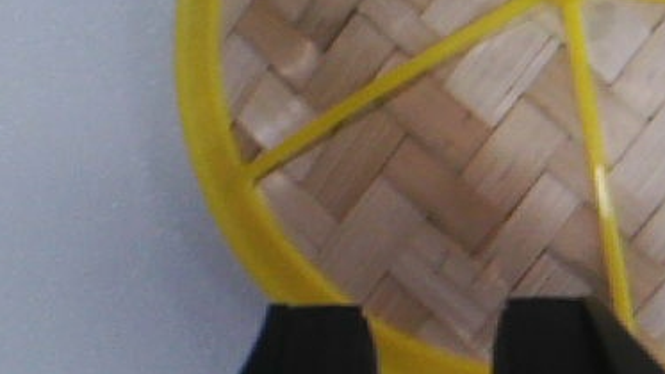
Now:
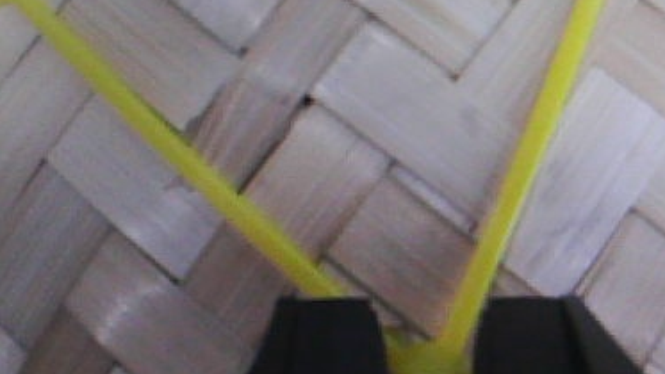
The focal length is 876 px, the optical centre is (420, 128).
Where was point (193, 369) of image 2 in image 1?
out of view
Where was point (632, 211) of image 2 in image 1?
out of view
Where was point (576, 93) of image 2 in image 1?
out of view
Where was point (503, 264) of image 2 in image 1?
out of view
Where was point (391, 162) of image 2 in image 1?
out of view
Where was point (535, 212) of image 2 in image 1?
out of view
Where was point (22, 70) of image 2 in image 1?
out of view
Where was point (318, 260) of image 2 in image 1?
out of view
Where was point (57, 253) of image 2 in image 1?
out of view
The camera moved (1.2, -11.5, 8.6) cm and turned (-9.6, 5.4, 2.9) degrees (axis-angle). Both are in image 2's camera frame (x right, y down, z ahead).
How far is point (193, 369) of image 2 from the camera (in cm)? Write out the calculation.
Match in image 1: out of view, so can't triangulate
Estimated depth ≈ 13.6 cm
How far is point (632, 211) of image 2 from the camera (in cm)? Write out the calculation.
Match in image 1: out of view, so can't triangulate
Estimated depth ≈ 13.8 cm
